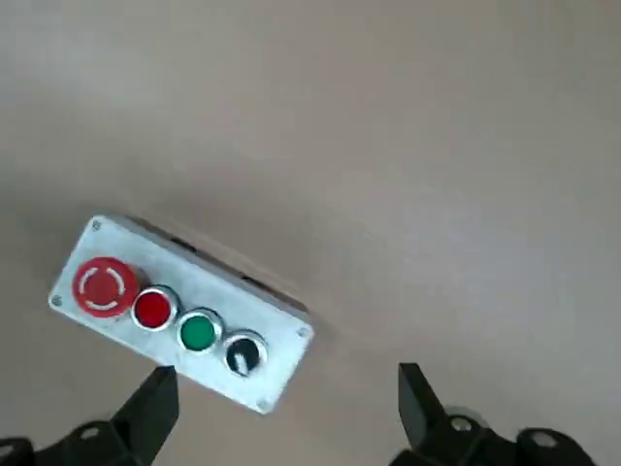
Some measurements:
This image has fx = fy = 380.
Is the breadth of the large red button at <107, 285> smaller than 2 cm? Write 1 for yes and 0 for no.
0
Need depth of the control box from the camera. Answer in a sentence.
From where the picture was taken, the control box is about 24.0 cm away.
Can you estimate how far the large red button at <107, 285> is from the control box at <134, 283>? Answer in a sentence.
In the real scene, the control box at <134, 283> and the large red button at <107, 285> are separated by 1.6 cm, point to point.
